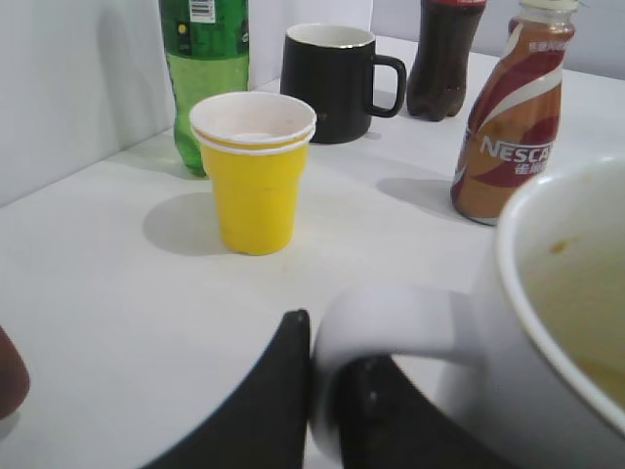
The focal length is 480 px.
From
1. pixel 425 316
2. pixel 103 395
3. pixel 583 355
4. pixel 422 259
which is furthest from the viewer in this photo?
pixel 422 259

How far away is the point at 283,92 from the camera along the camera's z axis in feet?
1.441

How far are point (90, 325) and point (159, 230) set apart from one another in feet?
0.280

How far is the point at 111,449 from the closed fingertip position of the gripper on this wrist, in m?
0.129

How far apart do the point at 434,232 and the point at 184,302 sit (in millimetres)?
174

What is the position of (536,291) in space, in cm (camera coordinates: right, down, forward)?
(5.7, 1.9, 12.4)

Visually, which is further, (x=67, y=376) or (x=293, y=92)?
(x=293, y=92)

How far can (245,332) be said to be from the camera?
25.0cm

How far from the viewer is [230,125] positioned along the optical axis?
307 millimetres

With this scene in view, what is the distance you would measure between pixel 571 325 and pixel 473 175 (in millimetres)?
212

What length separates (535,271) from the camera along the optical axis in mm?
119

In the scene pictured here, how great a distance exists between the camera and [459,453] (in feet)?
0.210

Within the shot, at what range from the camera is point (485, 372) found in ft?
0.277

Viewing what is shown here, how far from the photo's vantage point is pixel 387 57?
0.422m

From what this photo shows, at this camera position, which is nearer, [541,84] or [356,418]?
[356,418]

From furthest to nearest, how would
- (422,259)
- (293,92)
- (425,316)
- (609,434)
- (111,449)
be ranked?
1. (293,92)
2. (422,259)
3. (111,449)
4. (425,316)
5. (609,434)

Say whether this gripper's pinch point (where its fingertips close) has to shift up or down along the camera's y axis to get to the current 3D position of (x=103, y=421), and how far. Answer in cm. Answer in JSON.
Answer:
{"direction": "down", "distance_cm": 5.5}

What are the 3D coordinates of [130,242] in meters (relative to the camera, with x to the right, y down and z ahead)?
(-0.116, 0.016, 0.307)

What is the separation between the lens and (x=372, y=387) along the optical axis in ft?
0.272

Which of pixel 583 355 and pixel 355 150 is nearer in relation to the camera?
pixel 583 355

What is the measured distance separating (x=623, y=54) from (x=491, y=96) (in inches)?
20.28

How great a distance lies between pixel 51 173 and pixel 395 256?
0.256m

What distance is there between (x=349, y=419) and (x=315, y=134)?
0.367m

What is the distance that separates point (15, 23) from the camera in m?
0.300

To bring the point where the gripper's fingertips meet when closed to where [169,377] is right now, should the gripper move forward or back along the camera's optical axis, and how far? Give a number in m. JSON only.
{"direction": "forward", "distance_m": 0.105}

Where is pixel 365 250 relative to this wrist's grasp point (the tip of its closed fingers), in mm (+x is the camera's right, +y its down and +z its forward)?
(32, -10, 192)

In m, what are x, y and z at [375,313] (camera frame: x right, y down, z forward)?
(0.012, 0.018, 0.089)
